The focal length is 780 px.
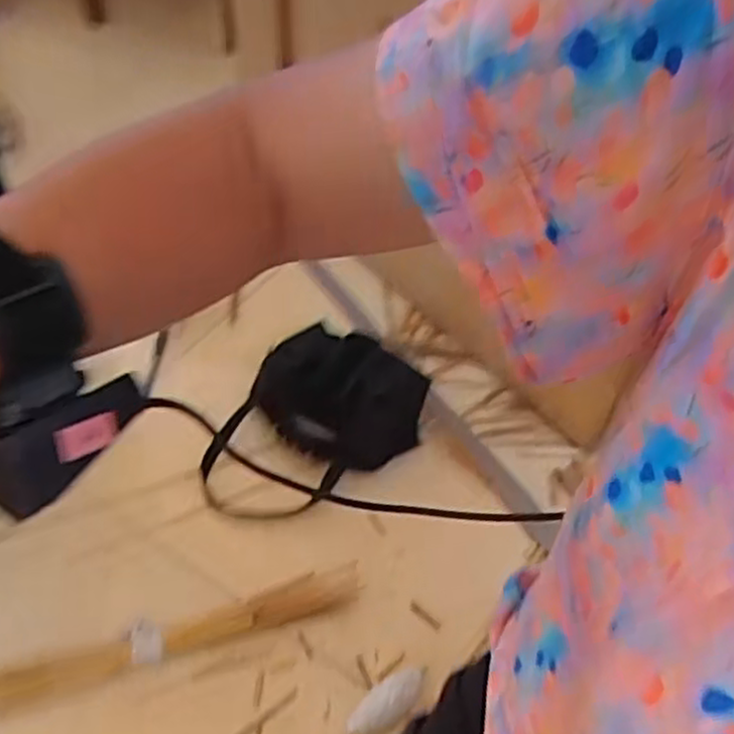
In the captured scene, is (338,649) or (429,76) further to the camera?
(338,649)

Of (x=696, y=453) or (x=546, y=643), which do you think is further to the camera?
(x=546, y=643)

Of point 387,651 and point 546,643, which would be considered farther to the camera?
point 387,651

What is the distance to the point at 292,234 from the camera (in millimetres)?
335

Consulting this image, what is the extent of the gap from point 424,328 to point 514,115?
804mm

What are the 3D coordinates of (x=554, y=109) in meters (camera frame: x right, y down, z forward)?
(0.056, -0.077, 0.245)

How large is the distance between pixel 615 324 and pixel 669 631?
106 mm

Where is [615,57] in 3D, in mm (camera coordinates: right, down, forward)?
(69, -86, 232)

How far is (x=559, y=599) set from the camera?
12.73 inches

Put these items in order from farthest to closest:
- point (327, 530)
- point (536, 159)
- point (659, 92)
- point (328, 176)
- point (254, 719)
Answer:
point (327, 530) > point (254, 719) > point (328, 176) > point (536, 159) > point (659, 92)

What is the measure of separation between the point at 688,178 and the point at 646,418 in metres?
0.078

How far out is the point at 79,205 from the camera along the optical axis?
274 millimetres

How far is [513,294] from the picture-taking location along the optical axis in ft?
0.928

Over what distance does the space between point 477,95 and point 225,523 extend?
2.284 feet

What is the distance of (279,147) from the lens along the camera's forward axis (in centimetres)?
30.4

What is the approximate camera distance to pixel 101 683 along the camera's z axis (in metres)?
0.726

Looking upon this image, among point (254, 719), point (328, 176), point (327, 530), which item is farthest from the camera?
point (327, 530)

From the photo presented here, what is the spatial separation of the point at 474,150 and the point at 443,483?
2.198 feet

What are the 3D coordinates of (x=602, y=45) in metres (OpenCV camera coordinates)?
(0.066, -0.091, 0.234)

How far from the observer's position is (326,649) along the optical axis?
0.764m

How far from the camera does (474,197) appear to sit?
27.0 centimetres

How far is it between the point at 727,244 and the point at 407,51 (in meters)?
0.122

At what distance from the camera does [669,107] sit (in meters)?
0.228
